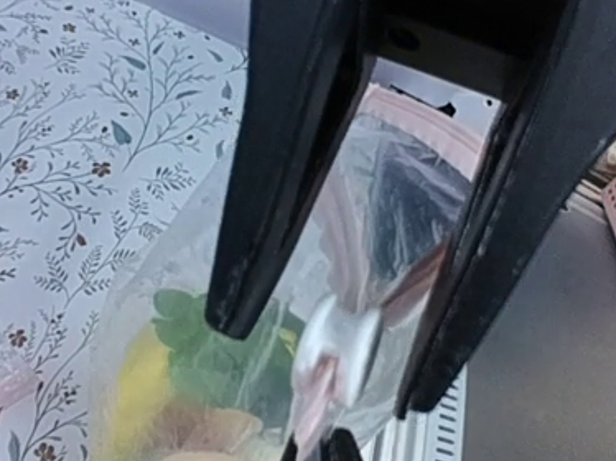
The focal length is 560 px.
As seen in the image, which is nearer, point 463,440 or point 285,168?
point 285,168

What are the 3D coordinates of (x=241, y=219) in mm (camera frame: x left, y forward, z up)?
(11, 91, 2)

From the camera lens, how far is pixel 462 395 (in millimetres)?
501

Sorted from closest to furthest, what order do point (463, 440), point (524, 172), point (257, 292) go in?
point (524, 172) < point (257, 292) < point (463, 440)

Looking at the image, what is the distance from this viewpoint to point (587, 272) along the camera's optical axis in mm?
687

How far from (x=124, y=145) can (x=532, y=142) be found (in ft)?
1.618

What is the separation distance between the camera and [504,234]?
0.255 ft

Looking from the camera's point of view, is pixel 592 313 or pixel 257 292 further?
pixel 592 313

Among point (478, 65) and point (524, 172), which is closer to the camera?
point (524, 172)

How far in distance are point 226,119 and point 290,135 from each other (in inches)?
20.57

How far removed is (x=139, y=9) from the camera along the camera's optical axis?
25.05 inches

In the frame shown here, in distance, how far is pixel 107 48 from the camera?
1.895ft

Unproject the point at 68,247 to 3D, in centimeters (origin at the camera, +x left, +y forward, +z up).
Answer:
(19.5, 43.2, -1.7)

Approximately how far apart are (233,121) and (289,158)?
522 mm

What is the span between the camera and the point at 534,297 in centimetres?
61.9

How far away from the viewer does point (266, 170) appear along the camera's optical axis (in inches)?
3.38

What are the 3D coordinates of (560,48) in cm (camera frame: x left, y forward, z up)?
(-3.4, 6.7, 2.4)

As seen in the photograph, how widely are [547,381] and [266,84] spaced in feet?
1.875

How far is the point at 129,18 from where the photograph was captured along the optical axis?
62.0 cm

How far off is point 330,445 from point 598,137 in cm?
6.4

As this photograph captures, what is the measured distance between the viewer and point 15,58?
51.5 centimetres

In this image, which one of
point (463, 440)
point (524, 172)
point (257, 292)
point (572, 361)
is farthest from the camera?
point (572, 361)

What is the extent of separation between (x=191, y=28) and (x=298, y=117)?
63.5 cm
